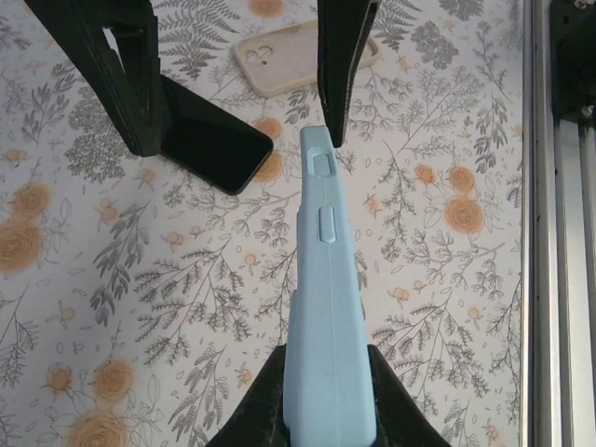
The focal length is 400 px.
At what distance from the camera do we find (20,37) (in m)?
0.426

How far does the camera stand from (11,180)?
366 millimetres

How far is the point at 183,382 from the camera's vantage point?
31.3 cm

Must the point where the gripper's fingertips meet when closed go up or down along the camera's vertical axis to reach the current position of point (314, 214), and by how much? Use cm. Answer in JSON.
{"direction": "up", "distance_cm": 3.6}

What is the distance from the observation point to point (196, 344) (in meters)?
0.324

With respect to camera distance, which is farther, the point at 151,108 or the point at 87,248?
the point at 87,248

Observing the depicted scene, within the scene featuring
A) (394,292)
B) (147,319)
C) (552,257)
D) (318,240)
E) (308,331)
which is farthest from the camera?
(552,257)

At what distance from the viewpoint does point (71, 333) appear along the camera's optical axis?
32.1 centimetres

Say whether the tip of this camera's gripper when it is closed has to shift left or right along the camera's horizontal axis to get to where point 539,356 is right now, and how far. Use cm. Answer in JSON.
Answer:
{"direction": "right", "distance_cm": 20.5}

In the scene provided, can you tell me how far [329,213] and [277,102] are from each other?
344mm

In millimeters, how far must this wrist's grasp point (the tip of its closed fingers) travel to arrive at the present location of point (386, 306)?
264

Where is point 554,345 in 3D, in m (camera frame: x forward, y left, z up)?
(0.343, -0.227, -0.108)

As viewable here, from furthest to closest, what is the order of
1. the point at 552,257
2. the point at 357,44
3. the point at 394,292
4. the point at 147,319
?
the point at 552,257
the point at 394,292
the point at 147,319
the point at 357,44

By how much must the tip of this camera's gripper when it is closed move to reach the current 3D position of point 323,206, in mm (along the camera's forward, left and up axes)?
(9, 0, 39)

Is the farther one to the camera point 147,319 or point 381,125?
point 381,125

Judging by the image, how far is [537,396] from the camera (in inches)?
12.88

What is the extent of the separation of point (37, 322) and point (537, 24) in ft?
2.089

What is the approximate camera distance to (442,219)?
38.4 cm

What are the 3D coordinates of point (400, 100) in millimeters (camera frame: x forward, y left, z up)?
(435, -113, 135)

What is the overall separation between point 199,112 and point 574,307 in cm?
39.9

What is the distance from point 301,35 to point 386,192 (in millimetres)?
210

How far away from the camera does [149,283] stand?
1.116 feet

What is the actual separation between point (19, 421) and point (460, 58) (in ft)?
1.789

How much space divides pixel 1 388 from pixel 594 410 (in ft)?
1.537

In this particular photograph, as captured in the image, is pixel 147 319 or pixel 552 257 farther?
pixel 552 257

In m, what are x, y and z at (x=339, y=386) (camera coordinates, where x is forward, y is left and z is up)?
(0.061, -0.006, -0.025)

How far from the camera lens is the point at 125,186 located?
37.2cm
